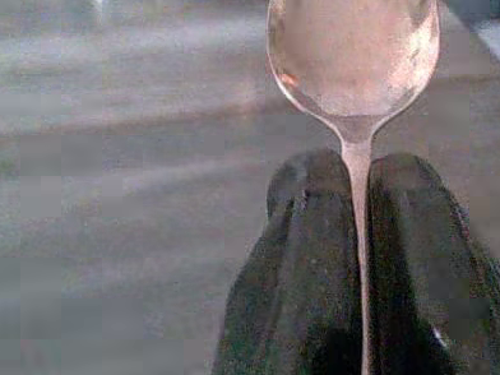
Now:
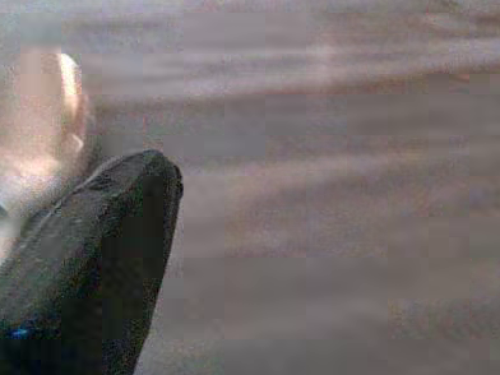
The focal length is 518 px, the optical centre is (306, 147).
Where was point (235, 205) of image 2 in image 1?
[122, 195]
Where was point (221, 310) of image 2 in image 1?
[102, 261]
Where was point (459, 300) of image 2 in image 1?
hidden
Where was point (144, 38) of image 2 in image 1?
[67, 80]
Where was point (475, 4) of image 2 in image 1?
hidden
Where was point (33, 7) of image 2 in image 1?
out of view
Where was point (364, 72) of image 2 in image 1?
[238, 100]
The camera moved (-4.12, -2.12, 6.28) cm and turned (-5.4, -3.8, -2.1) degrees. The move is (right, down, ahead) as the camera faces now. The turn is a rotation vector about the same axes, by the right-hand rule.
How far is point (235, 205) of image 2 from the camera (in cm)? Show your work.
Match in image 1: (122, 195)
Lens distortion: small
Without the rotation = (122, 195) rotated by (5.4, 3.8, 2.1) degrees = (160, 140)
Disparity in x = 160 − 235 = -75 px
Pixels from centre = 160 − 306 = -146 px
Depth = (focal length × move right − pixels from centre × move ahead) / disparity = (518 × (-4.12) − (-146) × 6.28) / (-75) = (-2134.16 − (-916.88)) / (-75) = -1217.28 / (-75) = 16.2 cm
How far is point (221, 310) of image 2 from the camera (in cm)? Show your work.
Match in image 1: (102, 261)
Lens distortion: small
Without the rotation = (102, 261) rotated by (5.4, 3.8, 2.1) degrees = (141, 202)
Disparity in y = 202 − 310 = -108 px
Pixels from centre = 202 − 147 = 55 px
Depth = (focal length × move down − pixels from centre × move ahead) / disparity = (518 × (-2.12) − 55 × 6.28) / (-108) = (-1098.16 − 345.4) / (-108) = -1443.56 / (-108) = 13.4 cm
